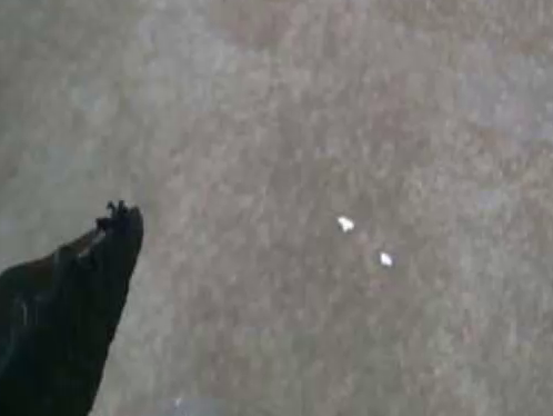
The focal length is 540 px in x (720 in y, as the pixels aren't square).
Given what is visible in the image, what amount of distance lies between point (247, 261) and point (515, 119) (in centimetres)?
18.2

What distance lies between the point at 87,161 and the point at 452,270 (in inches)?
10.20

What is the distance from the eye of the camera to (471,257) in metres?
0.30

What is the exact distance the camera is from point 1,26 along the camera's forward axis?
0.48 metres

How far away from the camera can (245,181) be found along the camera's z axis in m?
0.36

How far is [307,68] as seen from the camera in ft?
1.27

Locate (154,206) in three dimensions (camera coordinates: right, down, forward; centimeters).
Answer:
(-8.0, 0.0, 36.8)

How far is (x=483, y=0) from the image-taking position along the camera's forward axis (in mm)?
375

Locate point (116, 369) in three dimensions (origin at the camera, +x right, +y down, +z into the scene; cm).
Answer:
(-9.4, 7.2, 32.6)

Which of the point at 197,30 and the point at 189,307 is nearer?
the point at 189,307

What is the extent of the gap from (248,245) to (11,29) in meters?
0.28

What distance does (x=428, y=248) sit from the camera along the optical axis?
12.19 inches

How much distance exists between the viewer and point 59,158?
1.327 ft

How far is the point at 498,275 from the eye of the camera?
0.29 m

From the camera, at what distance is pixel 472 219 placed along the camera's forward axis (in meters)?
0.31

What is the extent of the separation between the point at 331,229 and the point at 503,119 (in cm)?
12.2

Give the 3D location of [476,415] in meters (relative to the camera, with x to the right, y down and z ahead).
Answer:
(0.104, 0.080, 0.267)

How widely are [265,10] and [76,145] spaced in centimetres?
16.0

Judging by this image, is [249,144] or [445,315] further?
[249,144]

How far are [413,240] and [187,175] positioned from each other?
0.16 metres

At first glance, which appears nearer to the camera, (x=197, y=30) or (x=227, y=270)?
(x=227, y=270)
